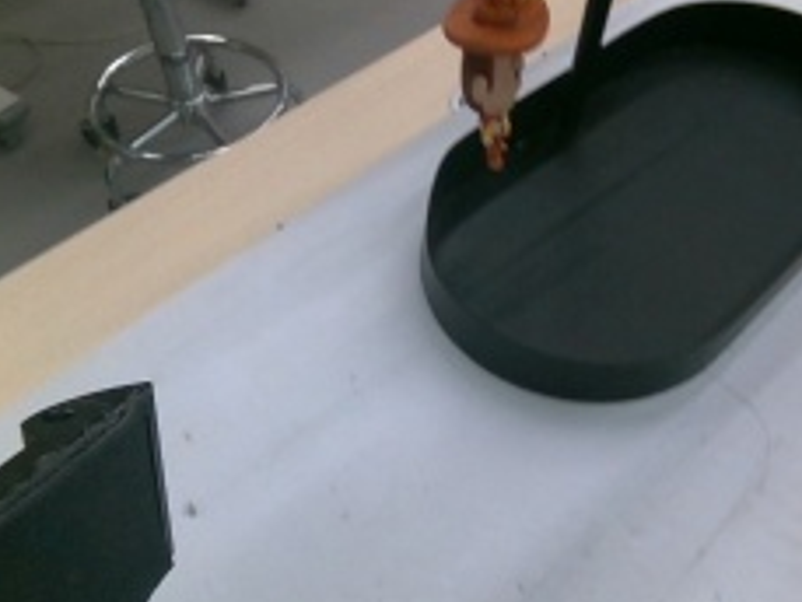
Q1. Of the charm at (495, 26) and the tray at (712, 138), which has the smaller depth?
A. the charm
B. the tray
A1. A

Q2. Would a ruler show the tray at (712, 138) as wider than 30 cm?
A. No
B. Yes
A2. A

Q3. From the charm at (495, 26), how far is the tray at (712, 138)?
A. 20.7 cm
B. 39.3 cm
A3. A

